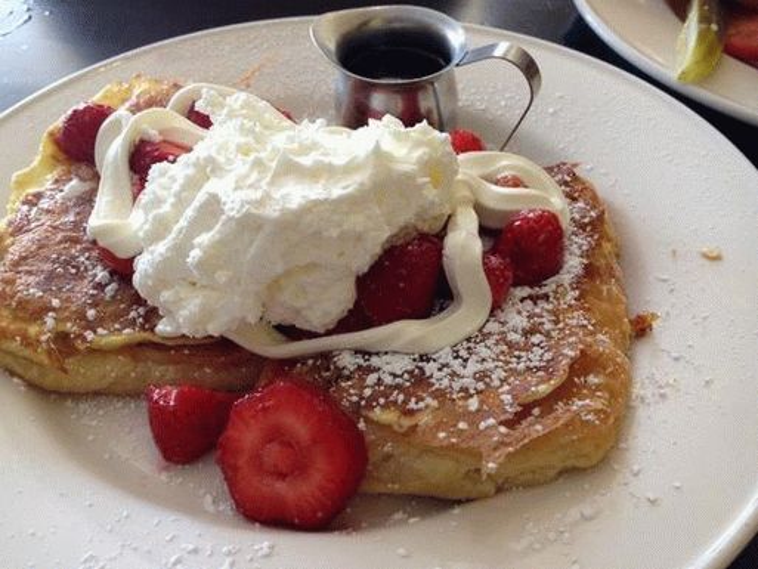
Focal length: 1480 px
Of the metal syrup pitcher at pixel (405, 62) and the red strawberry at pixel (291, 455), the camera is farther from the metal syrup pitcher.
